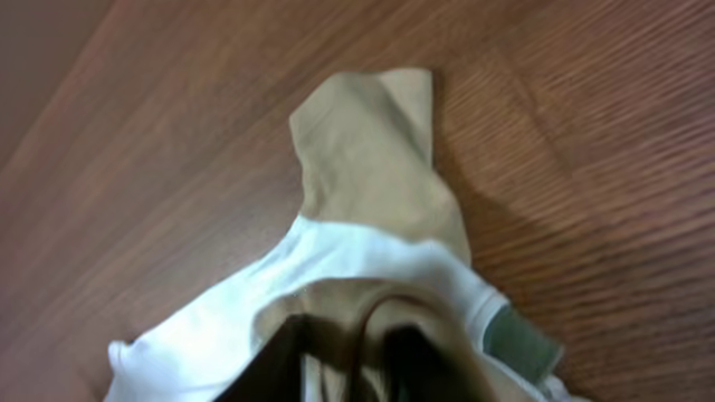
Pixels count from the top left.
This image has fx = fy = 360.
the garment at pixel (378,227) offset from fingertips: right by 0.4 in, up by 0.0 in, forward by 2.3 in
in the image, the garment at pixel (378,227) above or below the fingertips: above
